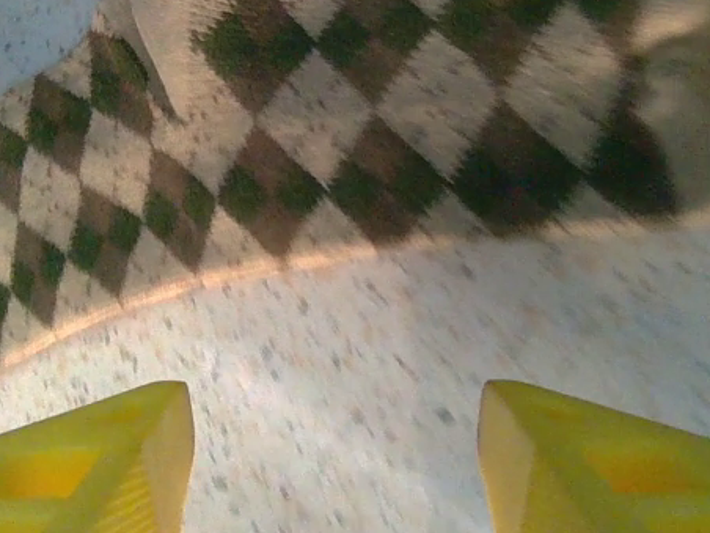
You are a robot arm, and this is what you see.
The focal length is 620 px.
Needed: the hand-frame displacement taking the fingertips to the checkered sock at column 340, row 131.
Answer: Right by 0.002m; up by 0.016m; forward by 0.076m.
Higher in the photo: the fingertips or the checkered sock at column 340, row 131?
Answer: The checkered sock at column 340, row 131.
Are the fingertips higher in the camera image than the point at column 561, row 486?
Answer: Yes.
